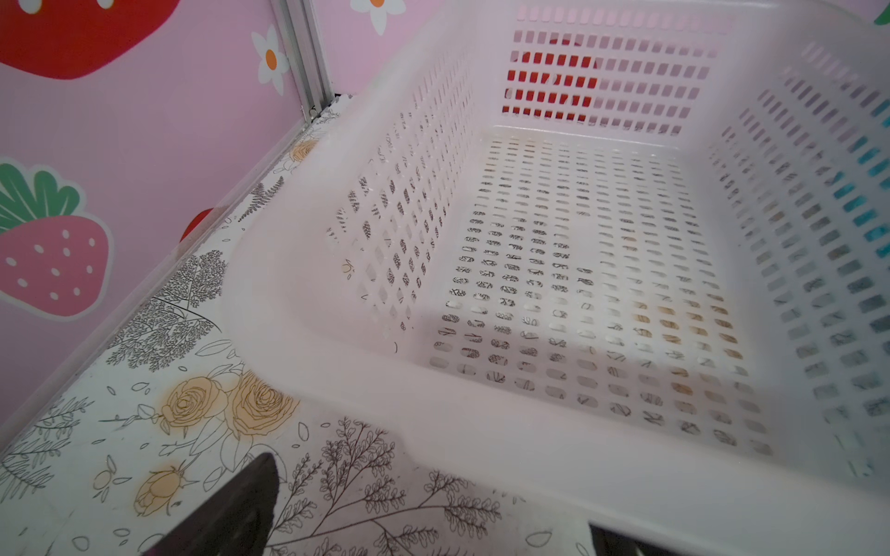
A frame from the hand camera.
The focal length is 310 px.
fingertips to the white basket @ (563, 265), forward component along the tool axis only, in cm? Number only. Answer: 13.3
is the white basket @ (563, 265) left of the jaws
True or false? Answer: false
